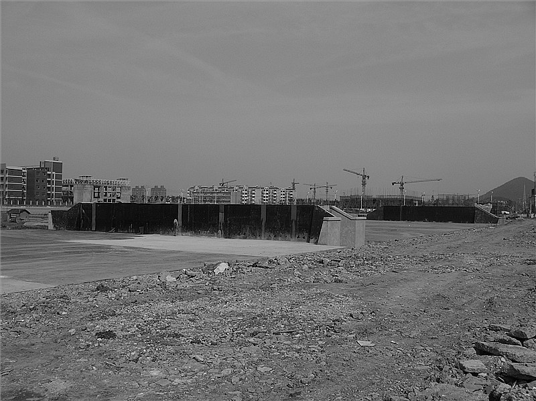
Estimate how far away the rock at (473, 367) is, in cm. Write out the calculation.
Edge pixels: (459, 366), (486, 366)
Actual size: about 28.1 cm
Size in pixels = 486 - 459 = 27 px
Focal length: about 560 px
Depth = focal length * actual size / size in pixels = 560 * 28.1 / 27 = 582.8 cm
